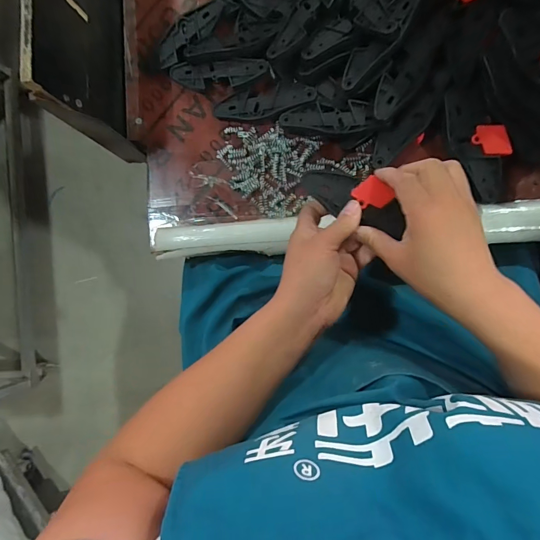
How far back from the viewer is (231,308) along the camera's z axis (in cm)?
45.3

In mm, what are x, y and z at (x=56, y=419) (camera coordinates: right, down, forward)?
(-762, 532, 1326)

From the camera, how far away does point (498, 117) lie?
0.402 meters

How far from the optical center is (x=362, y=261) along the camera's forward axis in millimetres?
352

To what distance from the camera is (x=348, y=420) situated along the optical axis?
9.05 inches

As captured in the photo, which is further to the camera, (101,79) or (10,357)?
(10,357)

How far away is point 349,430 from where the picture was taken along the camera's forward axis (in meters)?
0.222

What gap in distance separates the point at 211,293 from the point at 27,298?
1067mm

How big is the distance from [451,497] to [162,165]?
0.455 m

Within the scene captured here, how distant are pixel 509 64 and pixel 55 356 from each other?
1.476 m

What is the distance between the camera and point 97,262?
1.312m

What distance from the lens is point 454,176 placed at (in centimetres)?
31.1

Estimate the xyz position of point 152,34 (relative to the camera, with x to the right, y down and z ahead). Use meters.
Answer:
(-0.154, -0.310, 0.488)

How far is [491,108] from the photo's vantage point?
1.322 feet

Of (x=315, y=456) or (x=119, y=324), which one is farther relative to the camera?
(x=119, y=324)

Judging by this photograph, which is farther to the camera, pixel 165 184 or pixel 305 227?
pixel 165 184

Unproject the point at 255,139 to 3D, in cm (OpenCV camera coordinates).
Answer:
(-1.8, -16.2, 46.1)

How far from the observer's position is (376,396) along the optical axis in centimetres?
29.0

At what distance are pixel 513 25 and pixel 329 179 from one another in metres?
0.236

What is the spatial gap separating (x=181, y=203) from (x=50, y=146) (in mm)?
1093

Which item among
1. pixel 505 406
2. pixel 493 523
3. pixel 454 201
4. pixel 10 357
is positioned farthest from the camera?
pixel 10 357

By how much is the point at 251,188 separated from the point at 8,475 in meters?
1.312

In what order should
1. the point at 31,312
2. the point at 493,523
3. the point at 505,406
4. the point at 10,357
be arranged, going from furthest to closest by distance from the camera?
the point at 10,357
the point at 31,312
the point at 505,406
the point at 493,523
